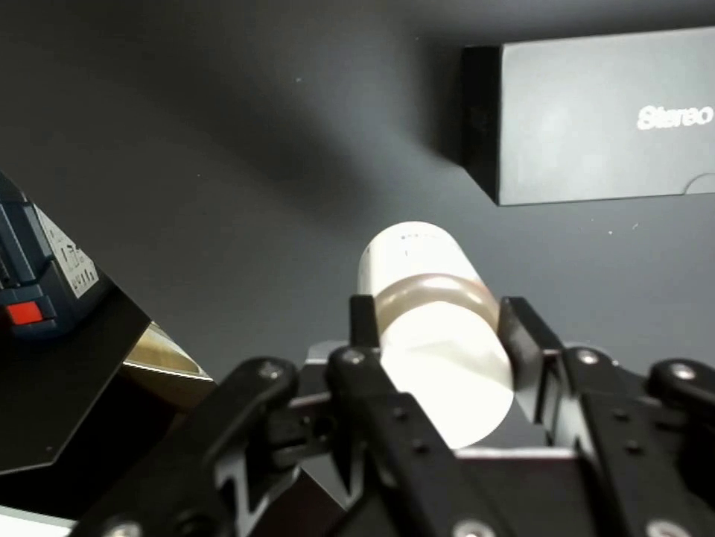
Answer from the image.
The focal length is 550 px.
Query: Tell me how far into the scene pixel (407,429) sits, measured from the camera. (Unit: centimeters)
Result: Around 9.3 cm
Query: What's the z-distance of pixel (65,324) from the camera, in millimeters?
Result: Around 966 mm
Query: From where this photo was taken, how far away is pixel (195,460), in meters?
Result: Around 0.090 m
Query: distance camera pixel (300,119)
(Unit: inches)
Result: Around 14.0 in
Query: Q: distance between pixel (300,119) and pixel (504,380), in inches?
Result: Around 9.9 in
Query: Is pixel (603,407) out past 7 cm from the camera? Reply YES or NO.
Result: YES
